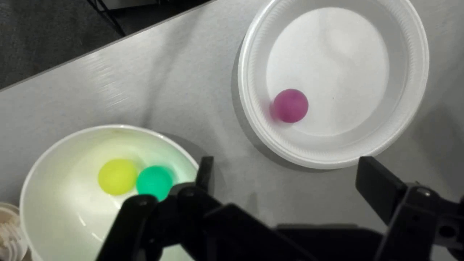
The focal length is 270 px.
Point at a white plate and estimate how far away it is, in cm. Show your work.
Pixel: (337, 49)
Edge pixels: (239, 84), (425, 84)
Apparent size = 425 − 239 = 186 px
Physical size ≈ 21.7 cm
Depth = focal length × physical size ÷ apparent size = 270 × 21.7 ÷ 186 = 31.5 cm
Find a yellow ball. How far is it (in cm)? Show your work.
Pixel: (118, 172)
Edge pixels: (115, 195), (119, 159)
Apparent size = √((119 − 115)² + (195 − 159)²) = 36 px
Physical size ≈ 3.9 cm
Depth = focal length × physical size ÷ apparent size = 270 × 3.9 ÷ 36 = 29.2 cm
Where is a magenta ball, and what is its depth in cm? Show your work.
Pixel: (290, 100)
Edge pixels: (273, 105), (308, 105)
Apparent size = 308 − 273 = 35 px
Physical size ≈ 3.8 cm
Depth = focal length × physical size ÷ apparent size = 270 × 3.8 ÷ 35 = 29.3 cm
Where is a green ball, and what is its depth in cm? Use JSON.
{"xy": [155, 182], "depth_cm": 28.6}
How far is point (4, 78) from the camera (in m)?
1.010
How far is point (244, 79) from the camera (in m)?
0.295
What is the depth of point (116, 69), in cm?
30.1
